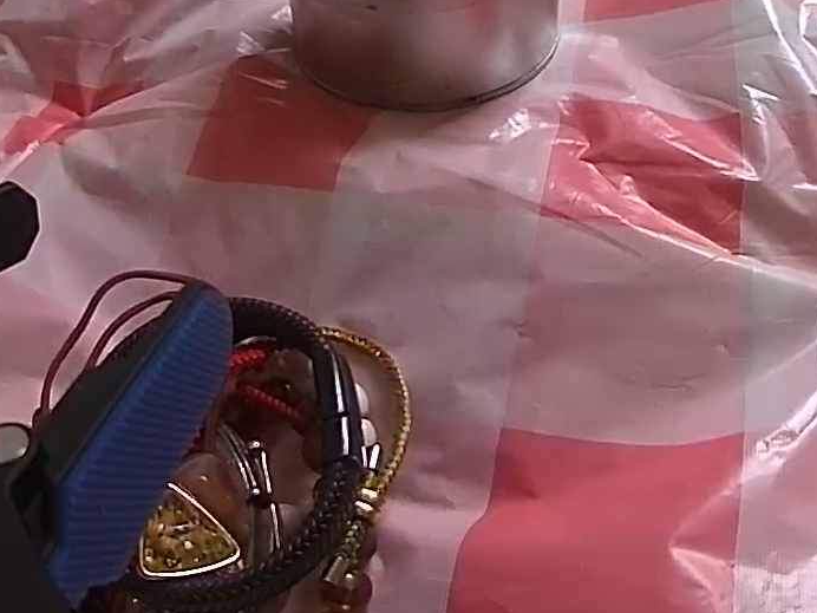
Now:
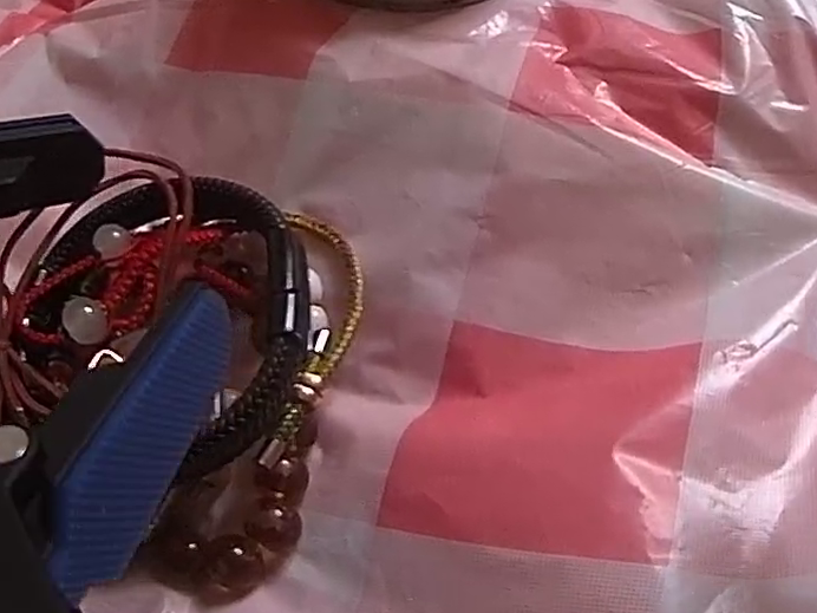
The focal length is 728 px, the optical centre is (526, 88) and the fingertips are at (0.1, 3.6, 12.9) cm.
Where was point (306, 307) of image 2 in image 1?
[358, 425]
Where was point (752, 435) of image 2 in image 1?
[798, 519]
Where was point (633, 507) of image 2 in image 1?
[692, 598]
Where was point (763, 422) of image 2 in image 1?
[807, 505]
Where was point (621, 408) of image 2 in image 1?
[671, 503]
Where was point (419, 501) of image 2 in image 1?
[485, 607]
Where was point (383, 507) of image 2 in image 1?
out of view
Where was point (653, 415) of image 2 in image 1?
[702, 507]
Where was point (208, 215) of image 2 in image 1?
[246, 334]
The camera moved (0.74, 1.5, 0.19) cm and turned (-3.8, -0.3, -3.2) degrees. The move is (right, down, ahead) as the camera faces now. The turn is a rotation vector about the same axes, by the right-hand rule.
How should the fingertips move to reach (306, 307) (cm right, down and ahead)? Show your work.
In image 1: (358, 425)
Lens distortion: too large to triangulate
Depth by eye ≈ 14.3 cm
Right of the camera ≈ -4.6 cm
Down from the camera ≈ 4.6 cm
From the fingertips = (right, down, depth) - fingertips = (-4.6, 4.6, 14.3) - (0.1, 3.6, 12.9) = (-4.7, 1.0, 1.4) cm
Between the fingers? maybe
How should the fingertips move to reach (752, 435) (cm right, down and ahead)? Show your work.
In image 1: (798, 519)
Lens distortion: too large to triangulate
Depth by eye ≈ 12.6 cm
Right of the camera ≈ 4.4 cm
Down from the camera ≈ 6.8 cm
From the fingertips = (right, down, depth) - fingertips = (4.4, 6.8, 12.6) - (0.1, 3.6, 12.9) = (4.3, 3.2, -0.3) cm
Between the fingers? no
